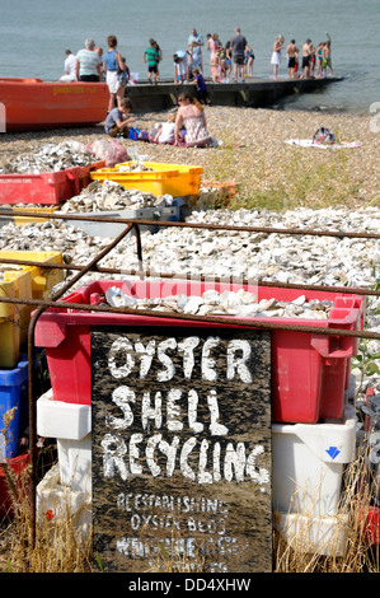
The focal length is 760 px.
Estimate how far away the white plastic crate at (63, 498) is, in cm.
301.8
